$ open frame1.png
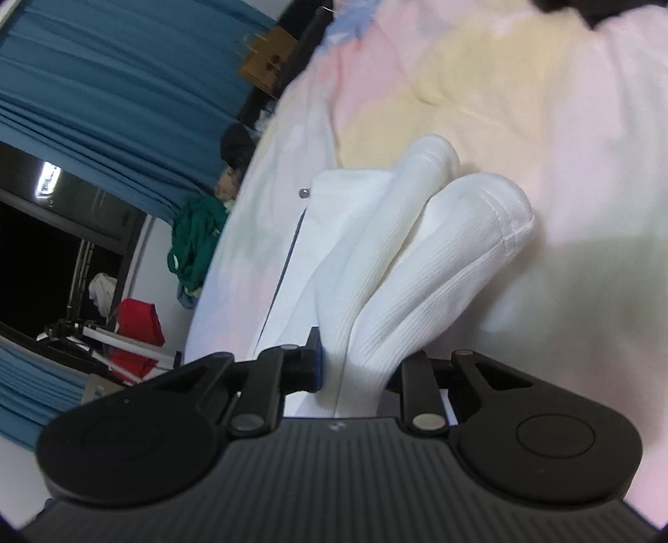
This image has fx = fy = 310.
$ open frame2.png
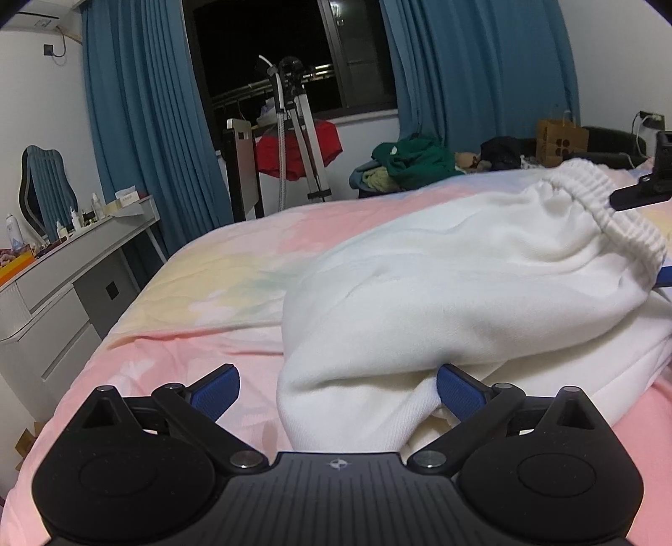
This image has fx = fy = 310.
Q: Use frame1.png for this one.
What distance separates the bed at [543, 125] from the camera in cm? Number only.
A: 17.3
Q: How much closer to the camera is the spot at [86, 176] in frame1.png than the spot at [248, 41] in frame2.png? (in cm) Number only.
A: 40.6
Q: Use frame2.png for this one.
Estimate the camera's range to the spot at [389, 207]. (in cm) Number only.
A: 55.4
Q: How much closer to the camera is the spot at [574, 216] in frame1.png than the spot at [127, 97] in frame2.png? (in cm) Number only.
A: 121.2
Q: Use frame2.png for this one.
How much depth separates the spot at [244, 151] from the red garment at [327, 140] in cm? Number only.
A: 28.5
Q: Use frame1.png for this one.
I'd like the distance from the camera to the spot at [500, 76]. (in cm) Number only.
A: 21.1
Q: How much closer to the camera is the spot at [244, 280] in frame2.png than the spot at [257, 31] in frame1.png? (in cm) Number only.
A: 106.4
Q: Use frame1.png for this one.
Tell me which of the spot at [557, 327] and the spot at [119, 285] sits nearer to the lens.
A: spot at [557, 327]
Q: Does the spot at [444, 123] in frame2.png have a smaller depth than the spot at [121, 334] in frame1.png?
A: No.
